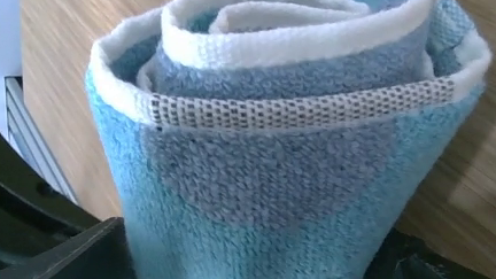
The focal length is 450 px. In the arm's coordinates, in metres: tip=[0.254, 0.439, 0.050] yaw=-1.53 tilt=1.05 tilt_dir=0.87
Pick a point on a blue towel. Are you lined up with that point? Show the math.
Blue towel: pixel (273, 114)
Going straight down, the gripper lands at: (316, 211)
Offset right in the picture ~ 0.051 m (measured in the arm's xy plane; from this camera angle, the point appears left of the landing spot)
Offset up in the picture ~ 0.045 m
Picture right, in the arm's axes = (cos(yaw), sin(yaw)) = (cos(-1.53), sin(-1.53)) = (0.041, -0.999)
Picture up, in the arm's axes = (-sin(yaw), cos(yaw)) = (0.999, 0.041)
Move = offset right * picture right + offset up * picture up = 0.051 * (0.041, -0.999) + 0.045 * (0.999, 0.041) = (0.047, -0.049) m
New position = tip + move = (0.254, 0.439) + (0.047, -0.049) = (0.301, 0.390) m
Length of the move = sqrt(0.047**2 + (-0.049)**2) = 0.068 m
Lined up (within 0.02 m)? 0.068 >= 0.02, so no
